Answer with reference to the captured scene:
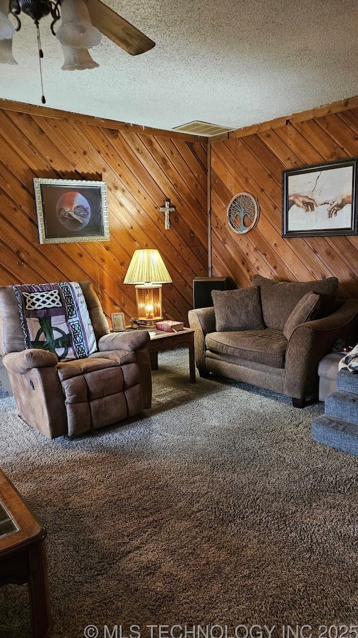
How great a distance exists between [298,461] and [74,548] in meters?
1.36

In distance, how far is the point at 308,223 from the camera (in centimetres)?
436

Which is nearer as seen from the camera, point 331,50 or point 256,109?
point 331,50

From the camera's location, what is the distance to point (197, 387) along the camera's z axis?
397 centimetres

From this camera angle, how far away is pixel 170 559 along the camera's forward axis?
6.08ft

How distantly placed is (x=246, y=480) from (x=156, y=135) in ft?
12.6

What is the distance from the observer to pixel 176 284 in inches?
206

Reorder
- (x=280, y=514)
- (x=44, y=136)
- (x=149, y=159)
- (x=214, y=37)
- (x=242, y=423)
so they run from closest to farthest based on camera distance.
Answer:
1. (x=280, y=514)
2. (x=214, y=37)
3. (x=242, y=423)
4. (x=44, y=136)
5. (x=149, y=159)

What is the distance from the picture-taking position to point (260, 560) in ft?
6.00

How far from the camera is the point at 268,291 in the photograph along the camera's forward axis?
425cm

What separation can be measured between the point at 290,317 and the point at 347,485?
1.66 m

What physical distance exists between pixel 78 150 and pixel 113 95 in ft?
2.72

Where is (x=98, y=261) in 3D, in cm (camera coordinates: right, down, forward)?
(-83, -59, 450)

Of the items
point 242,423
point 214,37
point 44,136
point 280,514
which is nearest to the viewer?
point 280,514

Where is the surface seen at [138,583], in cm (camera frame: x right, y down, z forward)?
(-16, 105, 172)

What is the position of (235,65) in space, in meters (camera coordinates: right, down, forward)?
(0.39, -1.73, 2.99)

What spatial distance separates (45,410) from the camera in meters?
2.87

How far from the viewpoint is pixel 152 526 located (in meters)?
2.06

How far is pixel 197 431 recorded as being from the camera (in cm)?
304

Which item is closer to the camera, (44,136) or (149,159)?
(44,136)

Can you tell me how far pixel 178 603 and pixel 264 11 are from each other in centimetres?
278

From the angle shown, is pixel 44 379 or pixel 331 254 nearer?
pixel 44 379

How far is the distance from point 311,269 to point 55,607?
3717 mm
